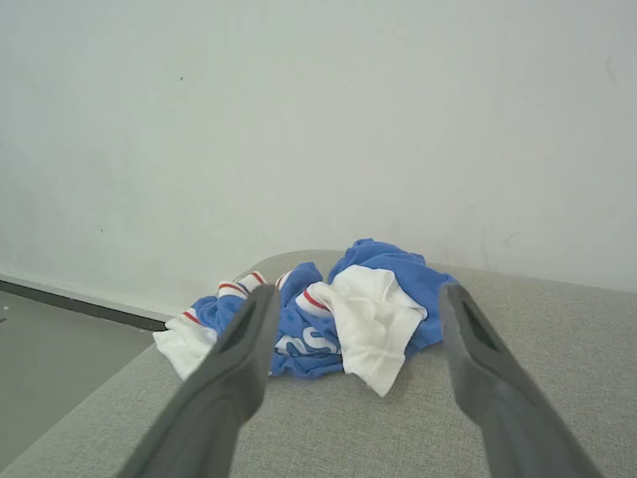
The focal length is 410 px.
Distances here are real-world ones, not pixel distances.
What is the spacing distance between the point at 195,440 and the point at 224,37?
69.8 cm

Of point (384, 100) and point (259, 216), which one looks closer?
point (384, 100)

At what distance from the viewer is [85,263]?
110.6 centimetres

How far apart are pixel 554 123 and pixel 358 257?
32.8cm

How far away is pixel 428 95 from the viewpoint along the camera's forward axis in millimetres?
559

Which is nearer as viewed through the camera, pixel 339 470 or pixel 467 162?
pixel 339 470

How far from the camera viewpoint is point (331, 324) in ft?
1.04

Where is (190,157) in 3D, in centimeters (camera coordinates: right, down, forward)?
(-23.3, -15.0, 79.7)

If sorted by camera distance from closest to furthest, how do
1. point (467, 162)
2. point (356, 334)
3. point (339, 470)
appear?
point (339, 470)
point (356, 334)
point (467, 162)

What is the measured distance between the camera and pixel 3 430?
86.5 centimetres

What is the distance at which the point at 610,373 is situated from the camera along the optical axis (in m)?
0.29

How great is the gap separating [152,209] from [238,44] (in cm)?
40.9

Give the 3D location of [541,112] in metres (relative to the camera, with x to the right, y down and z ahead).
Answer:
(0.287, -0.164, 0.501)

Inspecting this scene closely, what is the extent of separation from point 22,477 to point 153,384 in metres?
0.10

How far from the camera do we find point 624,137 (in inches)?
18.39

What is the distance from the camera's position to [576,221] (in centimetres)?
53.5

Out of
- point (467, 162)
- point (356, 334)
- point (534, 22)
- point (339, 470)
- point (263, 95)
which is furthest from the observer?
point (263, 95)

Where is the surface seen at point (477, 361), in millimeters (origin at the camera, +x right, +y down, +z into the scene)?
(30, 24, 76)

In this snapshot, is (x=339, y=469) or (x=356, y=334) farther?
(x=356, y=334)

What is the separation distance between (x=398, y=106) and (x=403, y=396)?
16.79 inches

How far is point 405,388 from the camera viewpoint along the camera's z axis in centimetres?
29.9

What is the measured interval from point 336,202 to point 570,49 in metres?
0.40

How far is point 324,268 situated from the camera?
1.656ft
